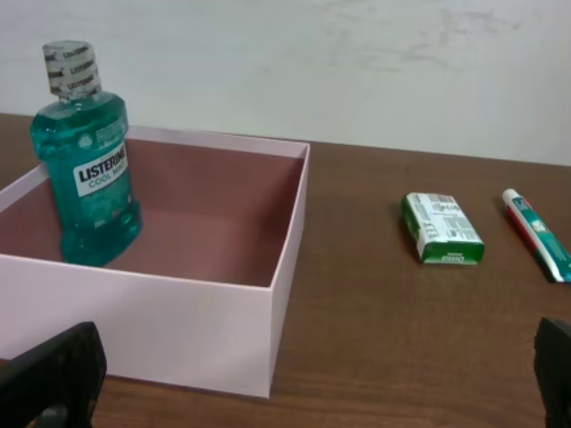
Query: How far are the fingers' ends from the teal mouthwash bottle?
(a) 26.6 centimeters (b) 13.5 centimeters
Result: (a)
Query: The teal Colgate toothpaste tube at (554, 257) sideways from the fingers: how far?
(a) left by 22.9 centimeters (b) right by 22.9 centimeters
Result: (b)
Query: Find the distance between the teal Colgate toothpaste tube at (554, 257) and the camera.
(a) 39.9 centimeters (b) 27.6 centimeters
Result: (a)
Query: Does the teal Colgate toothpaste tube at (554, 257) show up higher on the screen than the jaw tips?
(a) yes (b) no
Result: (a)
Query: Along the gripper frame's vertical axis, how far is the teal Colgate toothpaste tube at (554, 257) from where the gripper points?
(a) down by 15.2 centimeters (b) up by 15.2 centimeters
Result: (a)
